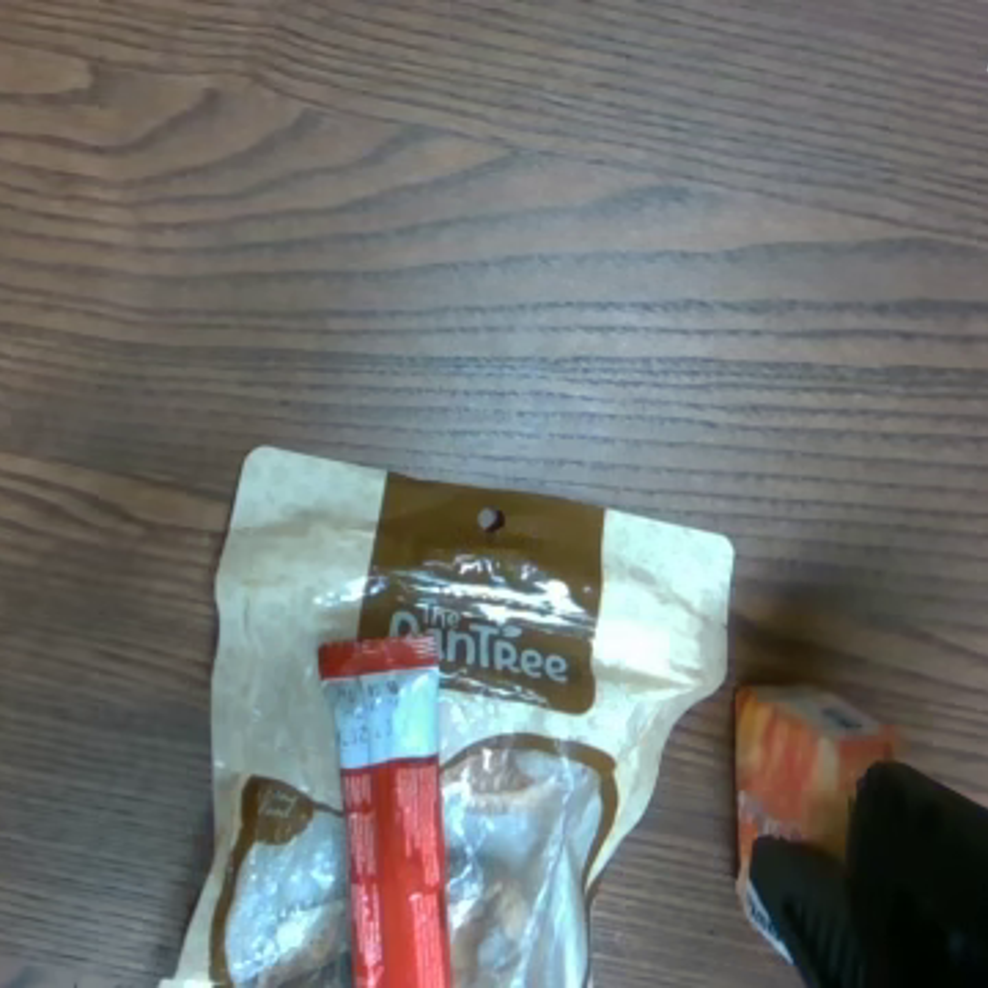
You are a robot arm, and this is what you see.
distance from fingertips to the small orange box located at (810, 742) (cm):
19.1
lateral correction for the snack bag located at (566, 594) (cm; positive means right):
6.0
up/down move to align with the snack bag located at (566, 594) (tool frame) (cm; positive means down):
7.1
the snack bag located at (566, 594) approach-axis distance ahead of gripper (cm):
15.5
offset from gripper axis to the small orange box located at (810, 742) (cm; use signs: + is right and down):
(12.1, 9.3)
